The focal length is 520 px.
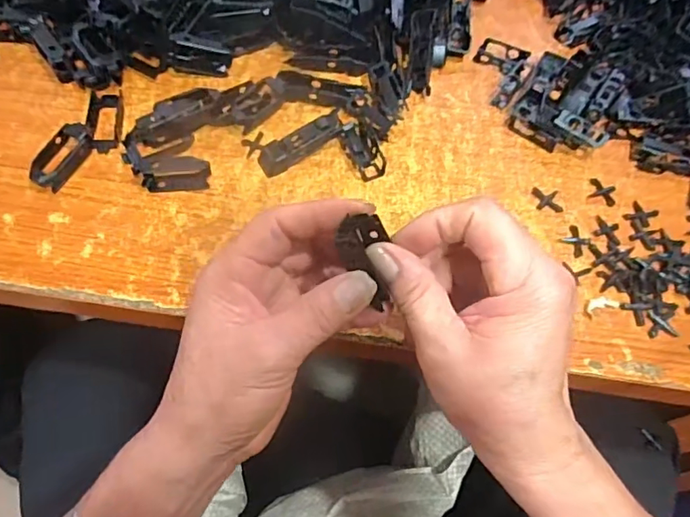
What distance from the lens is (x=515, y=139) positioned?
407 mm

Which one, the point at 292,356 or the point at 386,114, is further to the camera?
the point at 386,114

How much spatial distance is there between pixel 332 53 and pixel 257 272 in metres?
0.240

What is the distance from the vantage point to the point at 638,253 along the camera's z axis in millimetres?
362

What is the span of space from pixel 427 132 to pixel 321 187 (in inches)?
3.74

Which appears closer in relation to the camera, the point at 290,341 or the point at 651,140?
the point at 290,341

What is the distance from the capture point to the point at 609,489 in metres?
0.230

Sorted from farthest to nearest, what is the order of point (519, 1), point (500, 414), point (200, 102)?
point (519, 1)
point (200, 102)
point (500, 414)

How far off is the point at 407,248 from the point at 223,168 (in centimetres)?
17.7

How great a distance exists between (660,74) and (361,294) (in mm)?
315

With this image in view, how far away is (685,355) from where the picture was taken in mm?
331

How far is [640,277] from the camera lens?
0.350 meters

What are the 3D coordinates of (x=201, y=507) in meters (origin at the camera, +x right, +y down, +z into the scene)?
(-0.073, 0.126, 0.251)

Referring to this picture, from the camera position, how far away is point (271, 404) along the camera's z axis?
236 mm

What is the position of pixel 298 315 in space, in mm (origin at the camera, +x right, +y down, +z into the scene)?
(-22, 27, 236)

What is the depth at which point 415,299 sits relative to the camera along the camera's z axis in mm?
238

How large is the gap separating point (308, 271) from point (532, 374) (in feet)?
0.406

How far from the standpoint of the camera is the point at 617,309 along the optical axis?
1.125ft

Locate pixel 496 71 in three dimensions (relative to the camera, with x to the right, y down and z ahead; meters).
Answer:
(0.119, -0.147, 0.440)

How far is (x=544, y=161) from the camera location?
0.398 m

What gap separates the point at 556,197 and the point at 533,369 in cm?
19.7

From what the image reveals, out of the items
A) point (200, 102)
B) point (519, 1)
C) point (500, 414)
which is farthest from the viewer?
point (519, 1)

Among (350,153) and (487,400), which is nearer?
(487,400)
